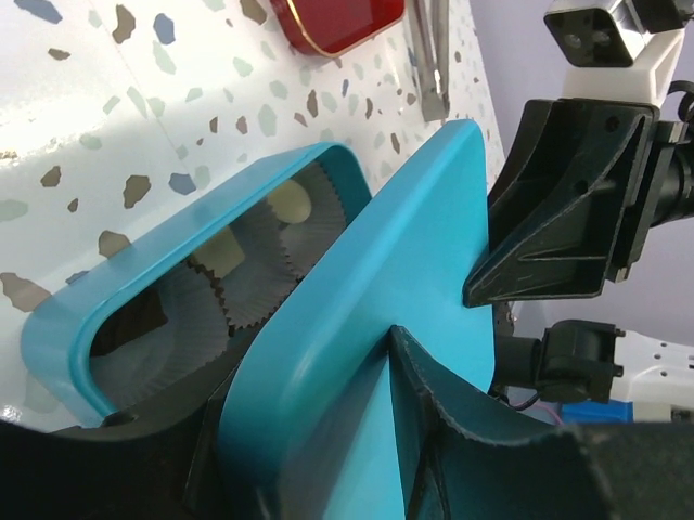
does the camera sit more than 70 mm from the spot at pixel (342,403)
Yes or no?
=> yes
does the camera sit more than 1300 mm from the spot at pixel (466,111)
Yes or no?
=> no
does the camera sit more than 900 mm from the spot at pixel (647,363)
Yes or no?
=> no
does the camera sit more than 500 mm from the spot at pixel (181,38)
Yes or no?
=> no
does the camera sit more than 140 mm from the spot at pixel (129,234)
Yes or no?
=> yes
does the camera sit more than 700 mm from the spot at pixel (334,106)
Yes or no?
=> no
